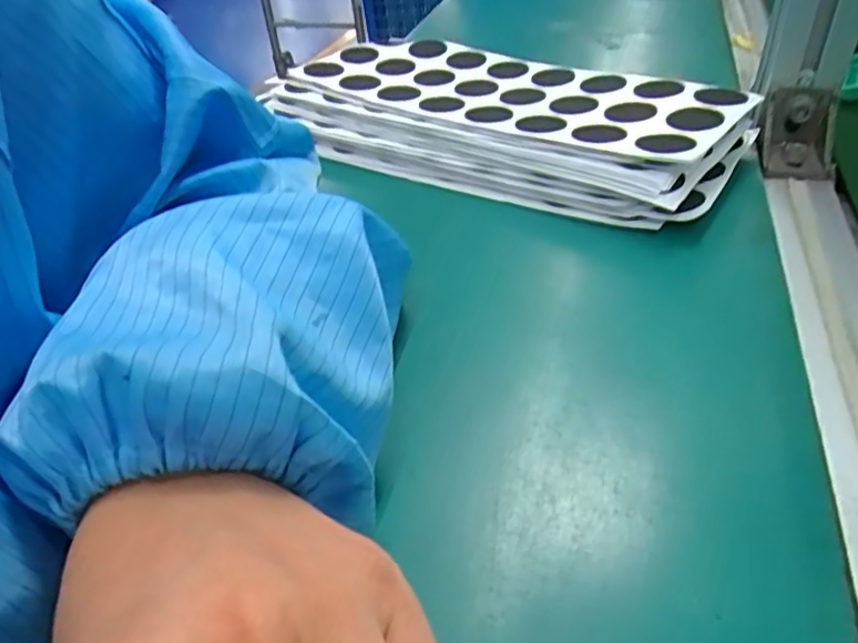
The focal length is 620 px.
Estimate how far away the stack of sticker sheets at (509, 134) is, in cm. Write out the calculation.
Edges: (257, 96), (733, 173)
Actual span ≈ 31.6 cm
Span in pixels = √((733 - 257)² + (173 - 96)²) = 482 px
Distance from the camera = focal length × actual span / span in pixels = 620 × 31.6 / 482 = 40.6 cm
